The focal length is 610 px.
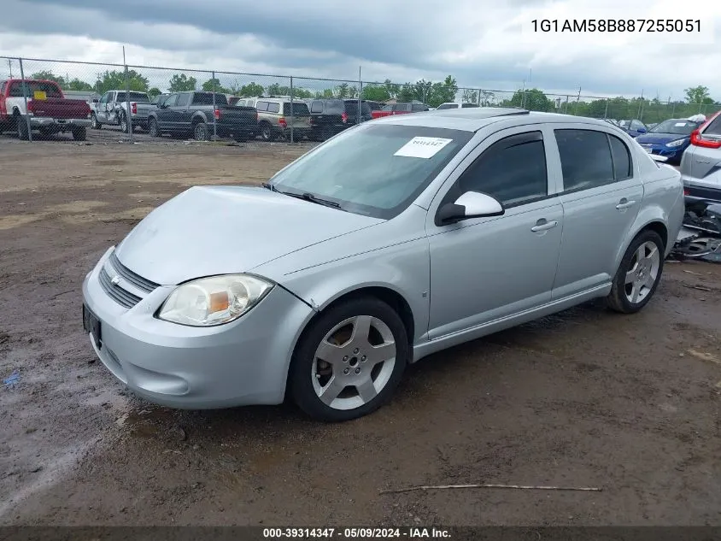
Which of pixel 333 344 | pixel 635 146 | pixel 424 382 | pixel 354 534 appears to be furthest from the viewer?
pixel 635 146

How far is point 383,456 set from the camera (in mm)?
3025

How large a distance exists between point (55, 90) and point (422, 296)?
745 inches

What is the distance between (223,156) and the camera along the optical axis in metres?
17.2

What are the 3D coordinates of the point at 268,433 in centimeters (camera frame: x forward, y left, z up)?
(321, 48, -85)

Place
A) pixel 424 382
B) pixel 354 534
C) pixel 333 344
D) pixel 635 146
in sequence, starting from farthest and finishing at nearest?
pixel 635 146, pixel 424 382, pixel 333 344, pixel 354 534

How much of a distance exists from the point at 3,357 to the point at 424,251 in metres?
2.82

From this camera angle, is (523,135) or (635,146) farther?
(635,146)

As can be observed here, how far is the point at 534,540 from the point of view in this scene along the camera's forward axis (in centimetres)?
249

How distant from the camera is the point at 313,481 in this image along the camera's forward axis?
111 inches

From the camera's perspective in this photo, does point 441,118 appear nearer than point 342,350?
No

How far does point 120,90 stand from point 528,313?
26.4 metres

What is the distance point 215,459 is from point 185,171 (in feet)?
37.1

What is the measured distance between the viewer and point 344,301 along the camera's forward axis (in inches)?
124

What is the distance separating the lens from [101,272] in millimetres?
3552

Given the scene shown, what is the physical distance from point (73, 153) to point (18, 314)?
498 inches

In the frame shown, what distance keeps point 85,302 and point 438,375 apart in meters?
2.15

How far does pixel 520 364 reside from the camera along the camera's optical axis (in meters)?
4.14

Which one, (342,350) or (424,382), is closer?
(342,350)

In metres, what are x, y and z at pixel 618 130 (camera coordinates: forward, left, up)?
(4.92, -2.06, 1.12)

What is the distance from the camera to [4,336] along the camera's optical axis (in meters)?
4.33

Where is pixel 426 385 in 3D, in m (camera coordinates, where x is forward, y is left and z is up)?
(3.81, -0.41, -0.71)

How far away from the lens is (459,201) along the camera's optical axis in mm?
3523
